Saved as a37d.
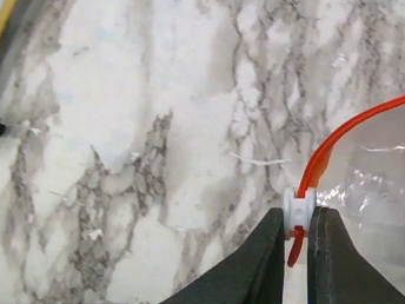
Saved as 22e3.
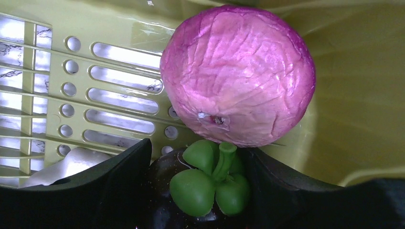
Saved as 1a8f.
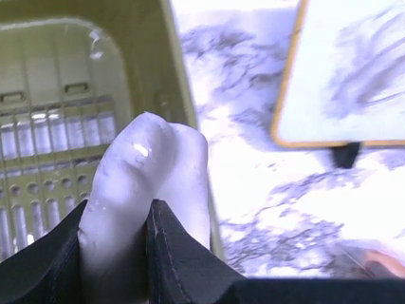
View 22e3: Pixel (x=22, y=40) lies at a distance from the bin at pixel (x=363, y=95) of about 0.209 meters.
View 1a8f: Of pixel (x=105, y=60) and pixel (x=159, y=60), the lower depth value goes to pixel (x=159, y=60).
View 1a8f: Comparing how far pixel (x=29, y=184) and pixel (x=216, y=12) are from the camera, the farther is pixel (x=216, y=12).
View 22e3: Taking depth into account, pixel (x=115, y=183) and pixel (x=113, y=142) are 0.082 meters apart.
